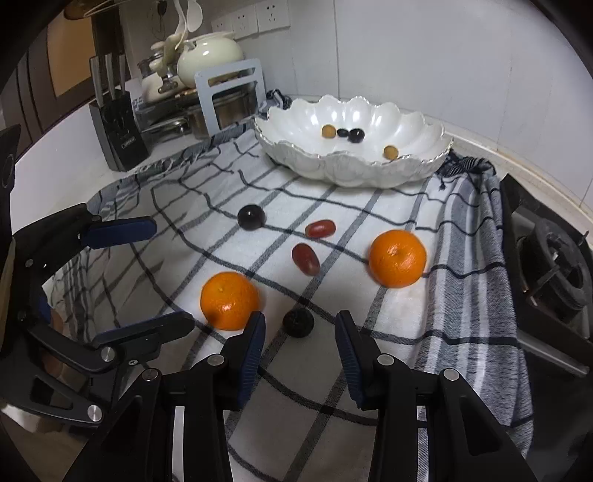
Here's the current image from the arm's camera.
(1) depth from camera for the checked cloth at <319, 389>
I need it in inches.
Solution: In camera coordinates, the checked cloth at <319, 389> has a depth of 5.2 in.
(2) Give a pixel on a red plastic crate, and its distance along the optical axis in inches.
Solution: I can't see the red plastic crate here.
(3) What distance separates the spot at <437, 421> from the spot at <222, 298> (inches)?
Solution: The real-world distance between the spot at <437, 421> and the spot at <222, 298> is approximately 5.5 in.
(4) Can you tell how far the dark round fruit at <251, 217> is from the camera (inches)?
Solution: Along the camera's viewing axis, the dark round fruit at <251, 217> is 8.8 in out.
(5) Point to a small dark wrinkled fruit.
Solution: <298, 323>
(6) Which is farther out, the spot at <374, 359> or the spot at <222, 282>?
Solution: Measured from the camera, the farther of the spot at <374, 359> and the spot at <222, 282> is the spot at <222, 282>.
